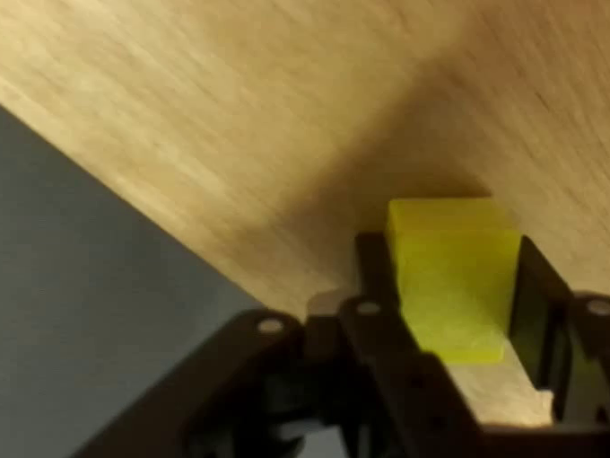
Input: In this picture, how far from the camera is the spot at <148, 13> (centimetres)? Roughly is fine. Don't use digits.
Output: Fourteen centimetres.
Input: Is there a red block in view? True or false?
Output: False.
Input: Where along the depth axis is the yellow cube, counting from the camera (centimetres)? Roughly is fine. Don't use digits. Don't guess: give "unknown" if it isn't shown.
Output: Fifteen centimetres.
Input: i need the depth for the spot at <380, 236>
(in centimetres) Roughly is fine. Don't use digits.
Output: Sixteen centimetres.
